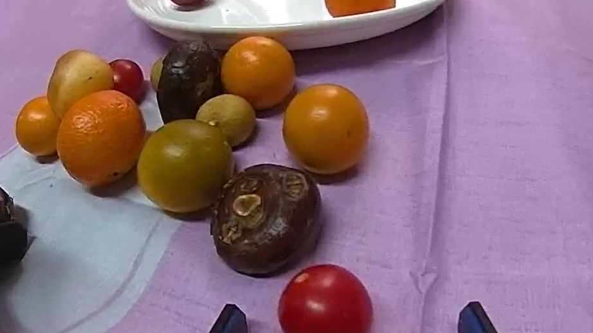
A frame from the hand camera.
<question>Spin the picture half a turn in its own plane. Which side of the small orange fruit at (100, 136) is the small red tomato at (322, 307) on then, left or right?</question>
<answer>left</answer>
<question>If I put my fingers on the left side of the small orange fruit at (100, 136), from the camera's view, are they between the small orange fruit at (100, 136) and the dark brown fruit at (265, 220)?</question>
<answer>no</answer>
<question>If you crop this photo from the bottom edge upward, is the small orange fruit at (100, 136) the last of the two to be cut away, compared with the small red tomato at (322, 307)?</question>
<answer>yes</answer>
